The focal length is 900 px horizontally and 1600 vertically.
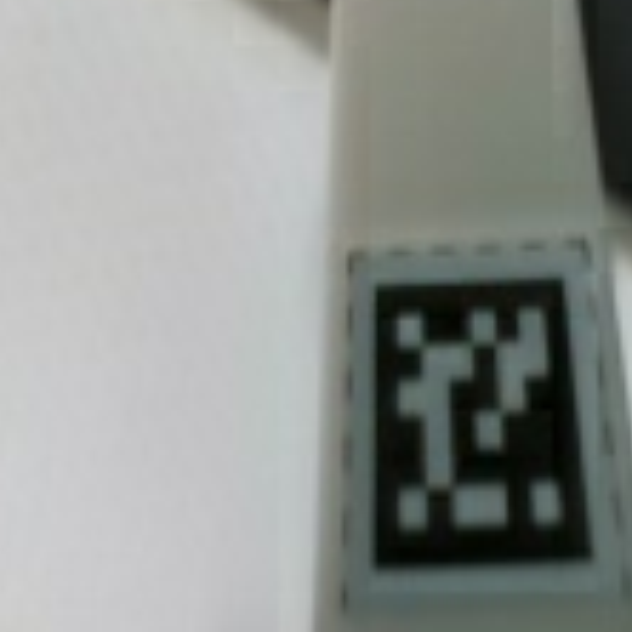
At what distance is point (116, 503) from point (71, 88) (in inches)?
2.48

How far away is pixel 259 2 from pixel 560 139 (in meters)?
0.106

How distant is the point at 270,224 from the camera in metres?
0.225

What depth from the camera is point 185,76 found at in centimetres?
21.7

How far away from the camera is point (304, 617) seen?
25.1 centimetres

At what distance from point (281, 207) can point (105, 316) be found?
47mm

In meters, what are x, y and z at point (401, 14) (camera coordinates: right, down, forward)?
(0.010, -0.020, 0.103)

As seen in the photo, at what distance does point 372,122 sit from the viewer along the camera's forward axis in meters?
0.097

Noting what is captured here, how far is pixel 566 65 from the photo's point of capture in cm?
9.8

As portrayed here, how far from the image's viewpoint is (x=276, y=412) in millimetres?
237

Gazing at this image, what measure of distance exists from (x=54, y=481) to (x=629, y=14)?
160 mm

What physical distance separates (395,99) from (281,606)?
0.539 ft

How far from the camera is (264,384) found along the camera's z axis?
23.5 cm

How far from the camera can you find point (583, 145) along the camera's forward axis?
0.093 metres

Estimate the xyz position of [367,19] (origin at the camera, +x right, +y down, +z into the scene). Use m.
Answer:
(0.006, -0.019, 0.104)

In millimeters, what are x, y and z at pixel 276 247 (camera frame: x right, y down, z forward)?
(-10, -10, 226)

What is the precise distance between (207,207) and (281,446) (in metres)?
0.041

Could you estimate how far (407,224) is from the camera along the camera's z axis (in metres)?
0.090
